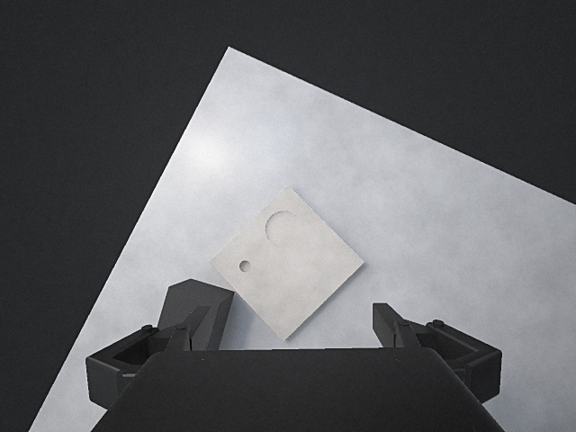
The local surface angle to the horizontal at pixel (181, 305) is 0°.
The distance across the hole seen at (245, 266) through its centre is 1.4 cm.
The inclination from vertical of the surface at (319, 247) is 90°.
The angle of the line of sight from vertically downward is 5°.
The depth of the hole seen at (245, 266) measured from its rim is 0.8 cm.
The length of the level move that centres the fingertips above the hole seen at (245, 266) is 6.4 cm.
